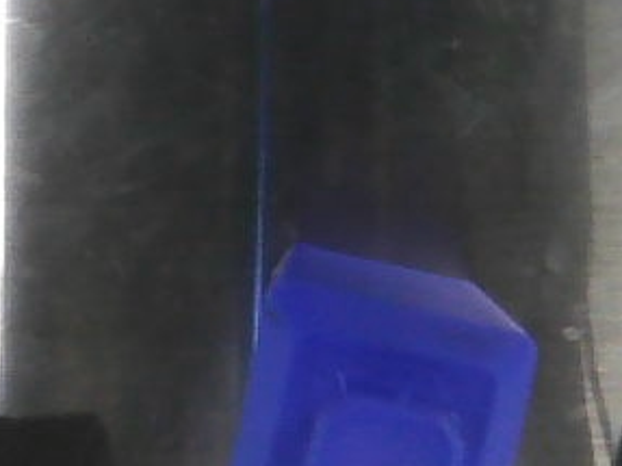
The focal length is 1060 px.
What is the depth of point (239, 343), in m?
0.235
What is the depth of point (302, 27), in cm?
23.2
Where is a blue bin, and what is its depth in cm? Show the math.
Location: (393, 373)
Endpoints: (248, 393), (515, 449)
Size in the image = sqrt((515 - 248)^2 + (449 - 393)^2) = 273 px
Real size: about 4.4 cm
Distance from the camera = focal length * real size / size in the image = 1060 * 4.4 / 273 = 17.1 cm
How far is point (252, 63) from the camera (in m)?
0.231
